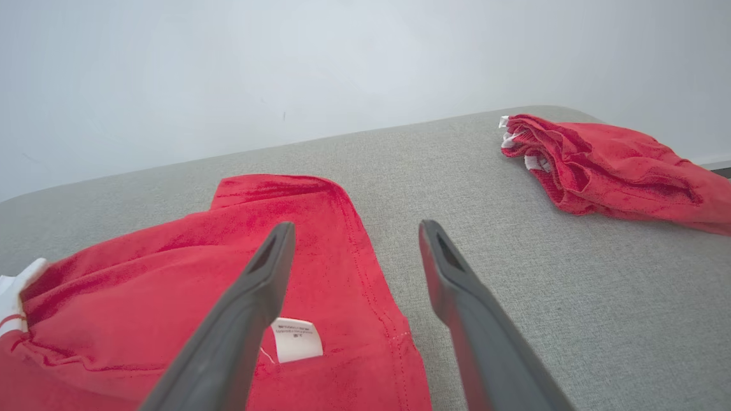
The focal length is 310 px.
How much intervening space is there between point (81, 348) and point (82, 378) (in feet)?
0.057

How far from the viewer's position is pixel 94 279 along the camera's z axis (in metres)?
0.218

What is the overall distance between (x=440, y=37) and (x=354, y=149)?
1.016 feet

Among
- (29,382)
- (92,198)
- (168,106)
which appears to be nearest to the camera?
(29,382)

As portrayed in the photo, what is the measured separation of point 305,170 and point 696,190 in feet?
1.192

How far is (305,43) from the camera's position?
0.569m

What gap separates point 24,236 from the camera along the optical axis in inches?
14.19

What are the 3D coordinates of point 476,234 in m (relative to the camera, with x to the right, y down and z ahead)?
(0.093, 0.024, 0.257)

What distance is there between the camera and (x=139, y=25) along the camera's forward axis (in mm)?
541

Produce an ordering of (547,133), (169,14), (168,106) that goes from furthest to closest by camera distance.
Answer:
(168,106) > (169,14) > (547,133)

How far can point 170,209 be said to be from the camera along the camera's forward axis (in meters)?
0.353

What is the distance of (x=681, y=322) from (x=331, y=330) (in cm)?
22.1

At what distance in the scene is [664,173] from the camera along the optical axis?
22.8 centimetres

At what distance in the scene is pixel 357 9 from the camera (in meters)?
0.546

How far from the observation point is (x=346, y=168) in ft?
1.230

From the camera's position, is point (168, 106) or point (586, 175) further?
point (168, 106)

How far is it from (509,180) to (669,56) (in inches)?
23.73

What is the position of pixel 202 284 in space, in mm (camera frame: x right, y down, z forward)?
(-117, 57, 220)

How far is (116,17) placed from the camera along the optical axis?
1.745 feet

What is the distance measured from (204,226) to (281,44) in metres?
0.442

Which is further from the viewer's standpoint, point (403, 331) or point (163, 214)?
point (163, 214)

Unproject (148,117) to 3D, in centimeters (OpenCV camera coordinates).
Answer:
(-43.5, -17.7, 62.5)

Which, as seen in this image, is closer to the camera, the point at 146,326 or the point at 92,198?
the point at 146,326
